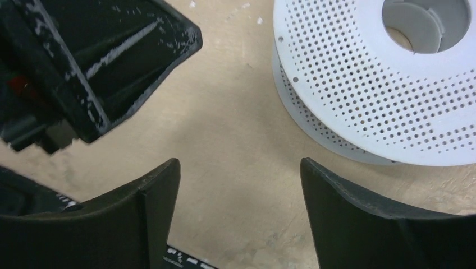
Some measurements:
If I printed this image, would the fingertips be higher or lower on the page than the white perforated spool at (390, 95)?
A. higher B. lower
B
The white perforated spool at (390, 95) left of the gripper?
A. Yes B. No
B
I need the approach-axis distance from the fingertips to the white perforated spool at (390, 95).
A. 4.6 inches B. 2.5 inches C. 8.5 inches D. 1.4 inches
D
